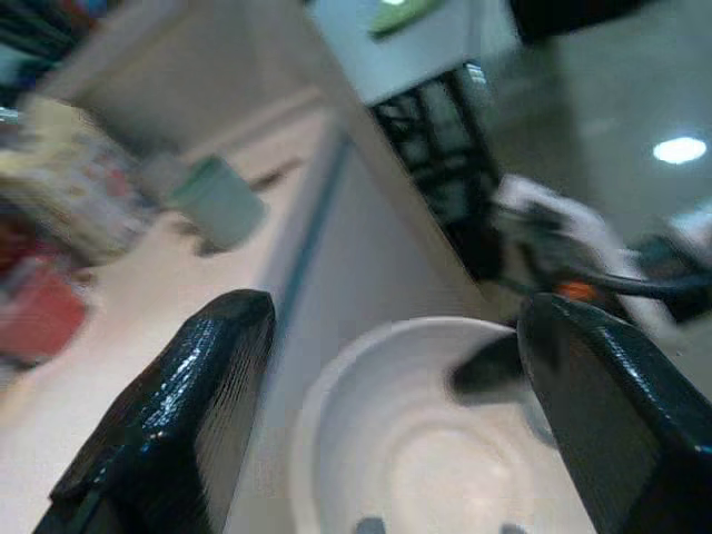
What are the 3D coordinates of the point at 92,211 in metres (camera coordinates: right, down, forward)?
(-0.428, -0.085, 0.722)

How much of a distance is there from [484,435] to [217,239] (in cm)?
37.1

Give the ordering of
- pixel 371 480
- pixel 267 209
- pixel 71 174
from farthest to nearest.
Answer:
pixel 71 174 > pixel 267 209 > pixel 371 480

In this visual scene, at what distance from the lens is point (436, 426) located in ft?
0.869

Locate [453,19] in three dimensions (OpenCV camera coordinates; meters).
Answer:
(0.181, -0.478, 0.880)

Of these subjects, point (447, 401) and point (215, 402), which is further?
point (447, 401)

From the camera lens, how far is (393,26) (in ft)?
3.487

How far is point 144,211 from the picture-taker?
76.5 cm

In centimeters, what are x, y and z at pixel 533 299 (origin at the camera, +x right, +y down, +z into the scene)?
(3.9, 0.8, 10.1)

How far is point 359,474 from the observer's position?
23.6cm

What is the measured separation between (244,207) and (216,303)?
463 mm

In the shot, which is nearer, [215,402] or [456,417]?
[215,402]

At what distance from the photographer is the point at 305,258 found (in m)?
0.570

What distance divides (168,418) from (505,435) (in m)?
0.236

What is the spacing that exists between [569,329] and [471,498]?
0.194m

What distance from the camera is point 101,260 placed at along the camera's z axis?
0.743 meters

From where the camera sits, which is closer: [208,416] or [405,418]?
[208,416]

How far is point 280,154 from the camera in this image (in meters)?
0.659

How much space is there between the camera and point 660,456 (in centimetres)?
6.1

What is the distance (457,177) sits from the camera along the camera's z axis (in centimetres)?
94.8

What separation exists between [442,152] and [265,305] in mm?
872

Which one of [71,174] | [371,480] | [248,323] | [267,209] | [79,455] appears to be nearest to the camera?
[79,455]

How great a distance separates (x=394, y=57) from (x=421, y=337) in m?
0.804
